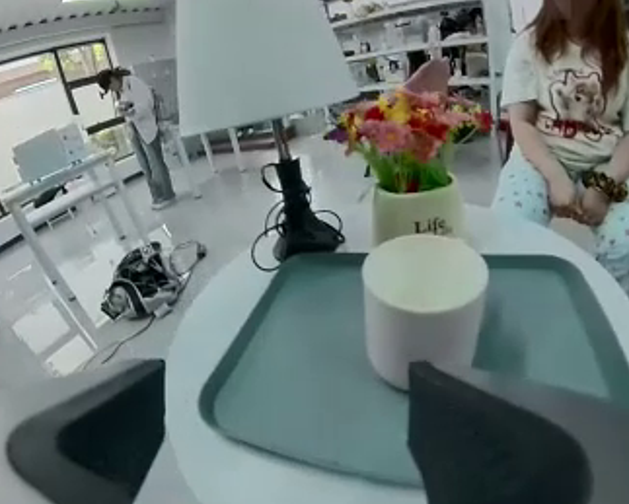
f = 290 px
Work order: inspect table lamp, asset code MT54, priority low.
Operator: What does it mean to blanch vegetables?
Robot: Boil briefly, then chill in ice water
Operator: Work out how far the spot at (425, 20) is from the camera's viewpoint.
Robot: 247.0 cm
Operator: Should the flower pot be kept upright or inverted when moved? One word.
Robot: Upright
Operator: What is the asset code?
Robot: MT54
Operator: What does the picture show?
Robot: A gripper faces a round white table holding a tray, a white cup, a lamp and a pot of colourful flowers, with two people in the room behind.
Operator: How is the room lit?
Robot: Brightly, with daylight from windows
